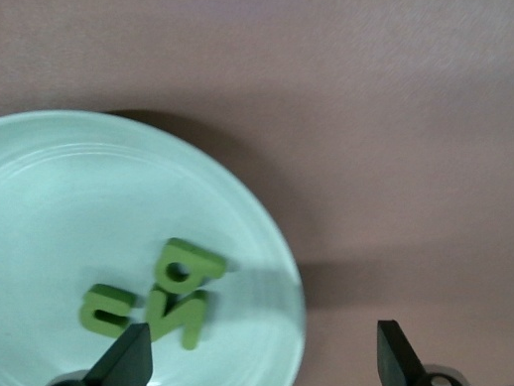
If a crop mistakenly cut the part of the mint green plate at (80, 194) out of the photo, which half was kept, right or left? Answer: right
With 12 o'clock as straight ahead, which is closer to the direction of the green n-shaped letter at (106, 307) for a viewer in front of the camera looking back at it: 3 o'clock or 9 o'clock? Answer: 3 o'clock
